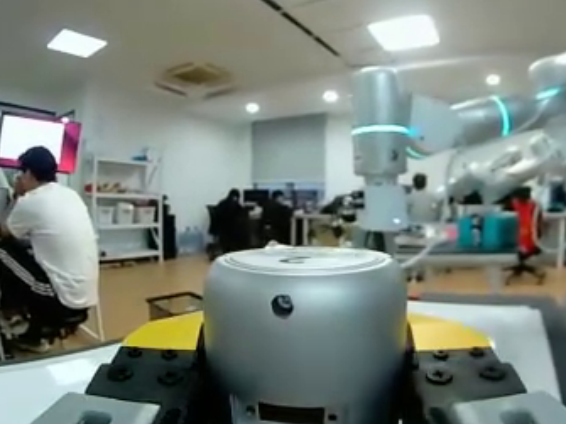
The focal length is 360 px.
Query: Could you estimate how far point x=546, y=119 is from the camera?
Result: ~2.1ft
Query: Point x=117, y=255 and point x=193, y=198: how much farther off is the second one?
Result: ~4.0ft
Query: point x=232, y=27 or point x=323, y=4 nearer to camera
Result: point x=323, y=4
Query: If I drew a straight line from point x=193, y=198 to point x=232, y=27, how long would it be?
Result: ~10.4ft
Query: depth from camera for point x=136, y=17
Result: ~9.2ft
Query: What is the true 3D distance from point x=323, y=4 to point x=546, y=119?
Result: ~8.5ft
